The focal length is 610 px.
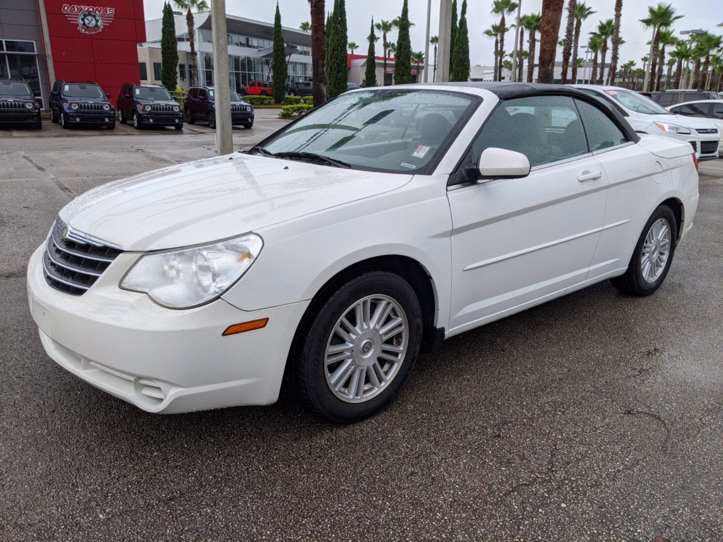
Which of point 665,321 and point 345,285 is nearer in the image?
point 345,285

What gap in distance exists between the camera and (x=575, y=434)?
289 cm

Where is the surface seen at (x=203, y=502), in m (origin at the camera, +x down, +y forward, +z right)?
(0.91, 2.39, -0.62)

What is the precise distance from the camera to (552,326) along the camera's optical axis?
14.0 feet

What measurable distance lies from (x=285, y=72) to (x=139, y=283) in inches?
1851

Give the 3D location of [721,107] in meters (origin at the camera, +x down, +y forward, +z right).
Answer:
(-4.61, 17.16, 10.15)

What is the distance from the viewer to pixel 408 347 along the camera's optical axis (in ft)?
10.1

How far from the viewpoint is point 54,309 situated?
262 centimetres

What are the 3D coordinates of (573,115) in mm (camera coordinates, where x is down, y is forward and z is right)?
(-1032, 4039, 1404)

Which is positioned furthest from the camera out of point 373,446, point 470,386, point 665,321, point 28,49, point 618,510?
point 28,49

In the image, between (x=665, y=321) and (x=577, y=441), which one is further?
(x=665, y=321)

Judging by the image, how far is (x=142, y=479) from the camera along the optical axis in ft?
8.22

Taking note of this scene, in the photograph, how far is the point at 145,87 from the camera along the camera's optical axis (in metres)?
23.5

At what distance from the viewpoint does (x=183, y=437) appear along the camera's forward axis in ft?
9.27

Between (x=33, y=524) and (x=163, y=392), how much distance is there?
25.1 inches

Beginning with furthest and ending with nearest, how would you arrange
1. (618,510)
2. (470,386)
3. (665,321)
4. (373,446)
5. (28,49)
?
1. (28,49)
2. (665,321)
3. (470,386)
4. (373,446)
5. (618,510)

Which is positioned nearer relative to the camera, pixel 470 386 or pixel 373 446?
pixel 373 446

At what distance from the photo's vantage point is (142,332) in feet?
7.68

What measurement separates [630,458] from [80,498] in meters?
2.31

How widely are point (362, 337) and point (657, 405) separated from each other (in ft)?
5.34

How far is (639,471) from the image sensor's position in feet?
8.56

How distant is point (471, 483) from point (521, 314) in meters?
2.18

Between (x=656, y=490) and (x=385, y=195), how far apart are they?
170 centimetres
